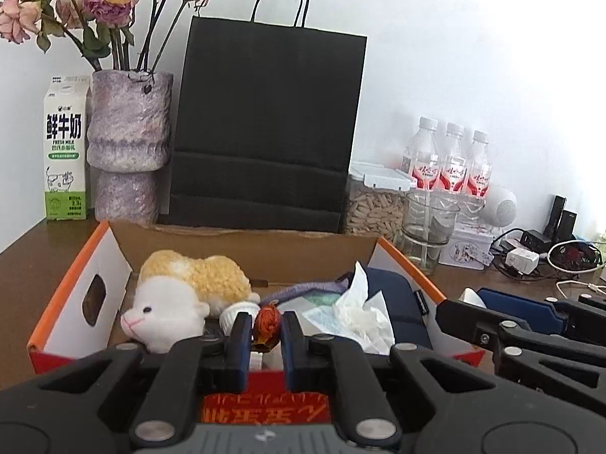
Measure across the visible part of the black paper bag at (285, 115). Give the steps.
True size ≈ 24.5 cm
Endpoints: (179, 102), (354, 124)
Apparent size = √((354 - 179)² + (124 - 102)²) = 176 px
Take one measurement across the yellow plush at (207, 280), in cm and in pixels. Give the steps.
True size ≈ 10.2 cm
Endpoints: (149, 255), (254, 301)
Apparent size = √((254 - 149)² + (301 - 255)²) = 115 px
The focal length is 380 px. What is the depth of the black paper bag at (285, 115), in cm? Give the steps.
Depth = focal length · true size / apparent size = 380 · 24.5 / 176 = 52.9 cm
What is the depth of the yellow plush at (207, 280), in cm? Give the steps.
Depth = focal length · true size / apparent size = 380 · 10.2 / 115 = 33.7 cm
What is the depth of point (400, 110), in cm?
61.3
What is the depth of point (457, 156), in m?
0.608
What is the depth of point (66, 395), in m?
0.063
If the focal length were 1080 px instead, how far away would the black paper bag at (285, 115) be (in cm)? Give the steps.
Depth = focal length · true size / apparent size = 1080 · 24.5 / 176 = 150.3 cm
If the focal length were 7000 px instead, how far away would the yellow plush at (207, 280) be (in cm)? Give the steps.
Depth = focal length · true size / apparent size = 7000 · 10.2 / 115 = 620.9 cm
